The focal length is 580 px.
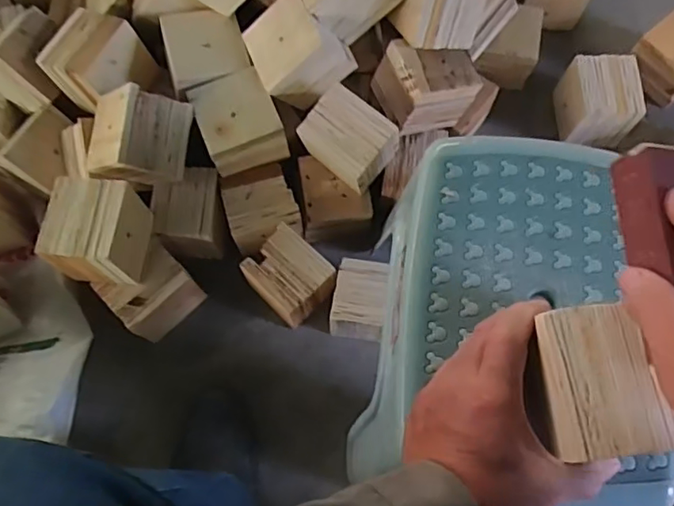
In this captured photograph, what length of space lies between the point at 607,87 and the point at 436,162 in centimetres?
41.7

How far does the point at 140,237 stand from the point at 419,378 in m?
0.414

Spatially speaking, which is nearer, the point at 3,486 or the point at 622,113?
the point at 3,486

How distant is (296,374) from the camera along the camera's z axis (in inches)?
30.02

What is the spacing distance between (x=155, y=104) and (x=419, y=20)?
0.324 metres

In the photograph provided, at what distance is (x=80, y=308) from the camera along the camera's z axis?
771 millimetres

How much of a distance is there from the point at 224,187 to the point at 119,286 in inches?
7.14

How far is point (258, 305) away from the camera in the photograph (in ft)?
2.594

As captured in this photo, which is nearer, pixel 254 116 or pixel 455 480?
pixel 455 480

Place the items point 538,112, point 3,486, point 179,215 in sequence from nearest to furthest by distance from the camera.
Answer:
1. point 3,486
2. point 179,215
3. point 538,112

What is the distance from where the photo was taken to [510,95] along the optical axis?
89.2 cm

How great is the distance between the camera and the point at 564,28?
919 millimetres

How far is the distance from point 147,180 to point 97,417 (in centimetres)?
30.7

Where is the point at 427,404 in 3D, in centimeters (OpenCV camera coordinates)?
(6.3, 10.6, 40.7)

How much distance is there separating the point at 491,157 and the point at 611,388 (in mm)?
230

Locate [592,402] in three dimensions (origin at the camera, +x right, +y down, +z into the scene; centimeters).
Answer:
(15.6, 9.1, 35.3)

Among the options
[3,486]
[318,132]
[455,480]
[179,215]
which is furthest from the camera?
[179,215]

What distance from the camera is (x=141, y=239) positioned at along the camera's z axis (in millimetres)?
705

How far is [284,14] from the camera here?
70.4 cm

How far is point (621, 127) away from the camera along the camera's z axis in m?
0.807

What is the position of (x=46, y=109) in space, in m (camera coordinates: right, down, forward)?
(-0.395, -0.195, 0.787)

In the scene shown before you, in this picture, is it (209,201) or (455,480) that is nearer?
(455,480)

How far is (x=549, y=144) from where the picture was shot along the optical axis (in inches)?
20.67
